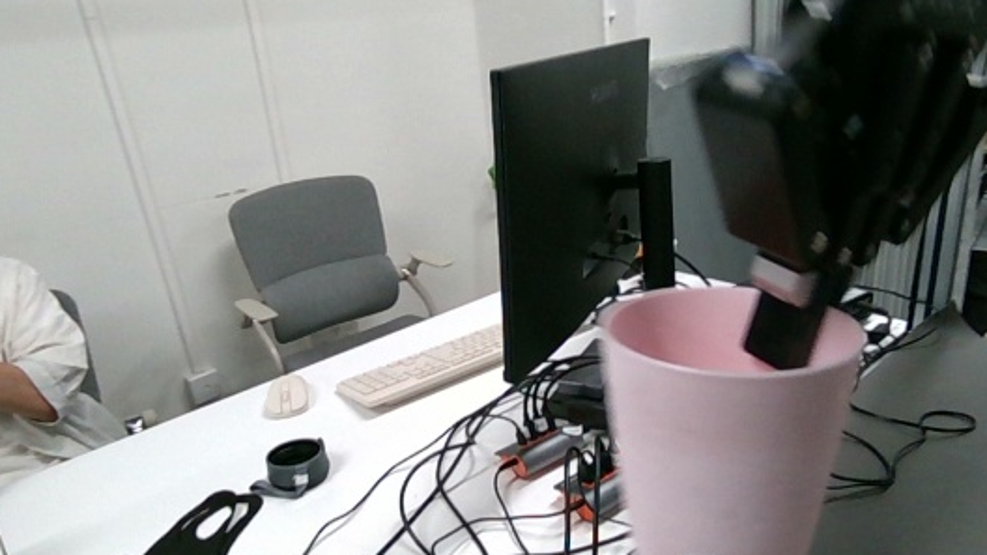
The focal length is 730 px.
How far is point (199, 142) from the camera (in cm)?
202.9
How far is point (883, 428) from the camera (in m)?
0.876
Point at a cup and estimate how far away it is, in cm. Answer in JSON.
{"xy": [726, 436], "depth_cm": 28.7}
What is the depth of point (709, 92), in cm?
25.2
